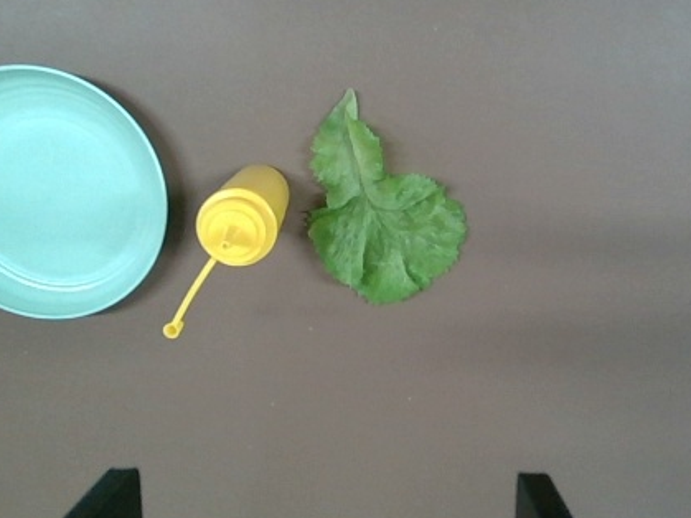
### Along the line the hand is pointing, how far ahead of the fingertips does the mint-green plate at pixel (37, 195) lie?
0.357 m

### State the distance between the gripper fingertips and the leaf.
0.358 m

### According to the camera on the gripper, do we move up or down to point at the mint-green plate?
up

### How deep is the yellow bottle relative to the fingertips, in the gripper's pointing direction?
0.210 m

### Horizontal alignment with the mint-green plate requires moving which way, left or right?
left

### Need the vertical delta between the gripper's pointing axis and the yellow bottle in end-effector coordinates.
0.056 m up

